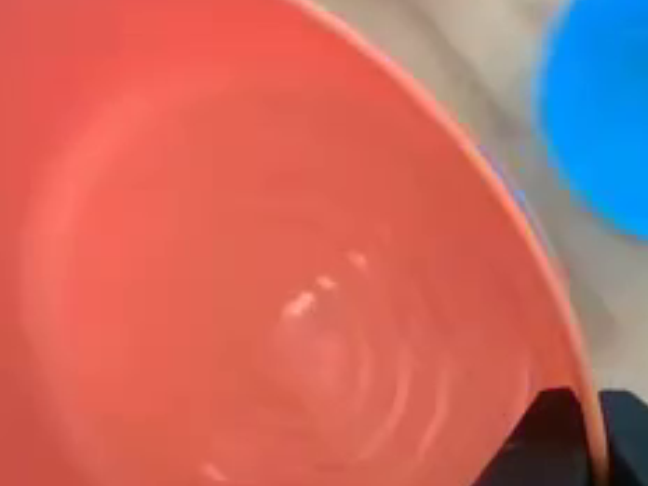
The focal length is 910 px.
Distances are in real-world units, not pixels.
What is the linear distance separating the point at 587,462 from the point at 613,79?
31.9 cm

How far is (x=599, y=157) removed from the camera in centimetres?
37.1

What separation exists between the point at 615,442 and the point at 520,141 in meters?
0.306

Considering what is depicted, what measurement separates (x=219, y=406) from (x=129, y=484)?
20 mm

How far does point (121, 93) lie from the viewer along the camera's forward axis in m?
0.145

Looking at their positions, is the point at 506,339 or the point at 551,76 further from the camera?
the point at 551,76

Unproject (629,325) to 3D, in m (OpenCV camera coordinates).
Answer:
(0.125, 0.034, 0.359)

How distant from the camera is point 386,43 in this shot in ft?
1.299

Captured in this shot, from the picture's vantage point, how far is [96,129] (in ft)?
0.491

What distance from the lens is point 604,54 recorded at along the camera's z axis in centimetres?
36.5

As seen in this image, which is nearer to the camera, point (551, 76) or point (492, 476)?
point (492, 476)

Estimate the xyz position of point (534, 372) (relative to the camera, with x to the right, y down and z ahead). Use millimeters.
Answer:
(31, 19, 129)

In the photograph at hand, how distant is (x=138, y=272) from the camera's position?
15.9cm

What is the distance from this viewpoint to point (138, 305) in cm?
16.0

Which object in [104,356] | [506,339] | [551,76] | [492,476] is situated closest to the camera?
[492,476]

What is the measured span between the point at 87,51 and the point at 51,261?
1.52 inches

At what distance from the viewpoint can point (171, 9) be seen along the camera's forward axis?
130 mm

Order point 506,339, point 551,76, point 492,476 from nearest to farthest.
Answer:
point 492,476 < point 506,339 < point 551,76

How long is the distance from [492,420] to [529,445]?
53 millimetres

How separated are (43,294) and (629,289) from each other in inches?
10.37

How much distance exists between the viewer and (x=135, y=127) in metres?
0.150

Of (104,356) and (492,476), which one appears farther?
(104,356)

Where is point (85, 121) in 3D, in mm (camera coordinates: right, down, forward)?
(-35, -18, 148)
